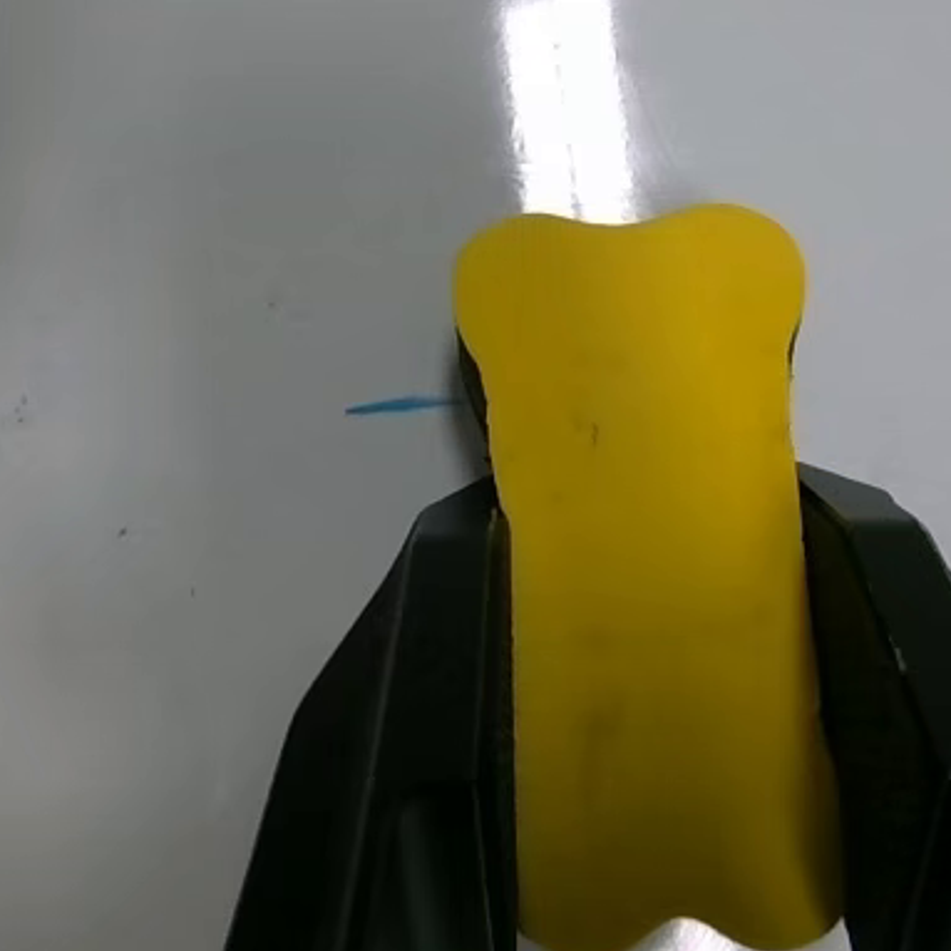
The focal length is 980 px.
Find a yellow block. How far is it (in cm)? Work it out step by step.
Location: (629, 346)
Edges: (625, 228), (667, 919)
Span in pixels = sqrt((667 - 625)^2 + (919 - 228)^2) = 692 px
Real span ≈ 6.0 cm
Depth = focal length * real span / span in pixels = 980 * 6.0 / 692 = 8.5 cm
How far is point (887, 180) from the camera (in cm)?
12.5
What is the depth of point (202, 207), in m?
0.116
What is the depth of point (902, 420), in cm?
12.0
